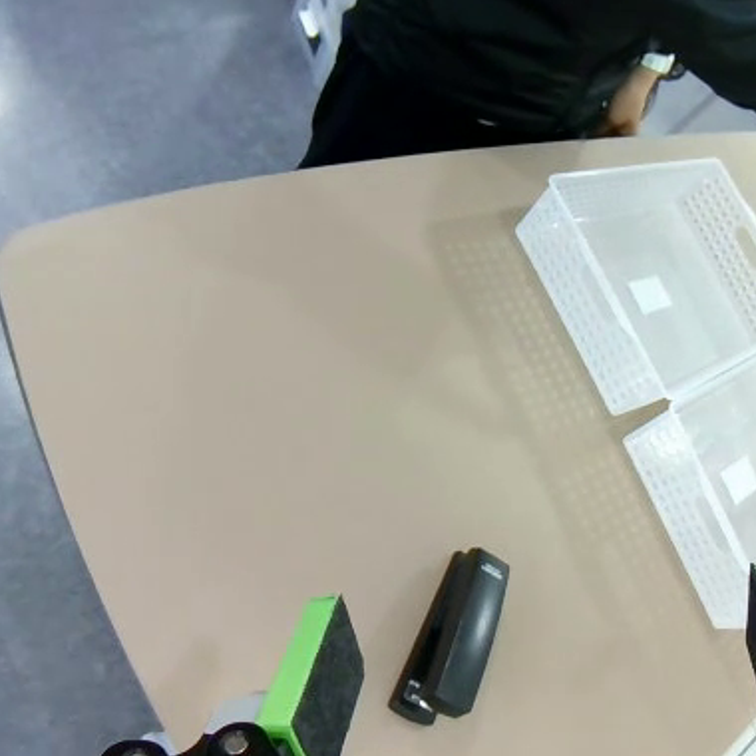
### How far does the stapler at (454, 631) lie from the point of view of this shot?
42.6 cm

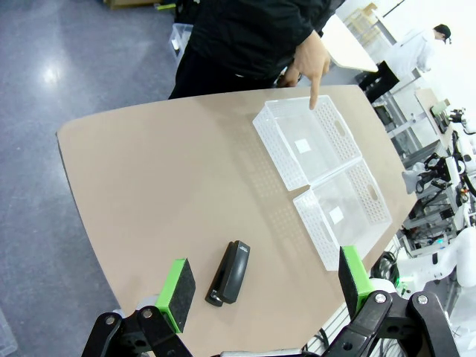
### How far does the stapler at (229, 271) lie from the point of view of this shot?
42.6 cm

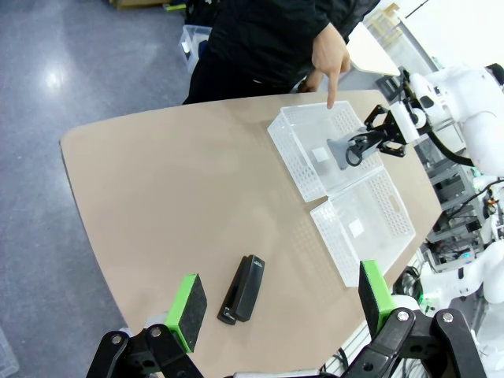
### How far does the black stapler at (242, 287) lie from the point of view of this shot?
42.8 cm

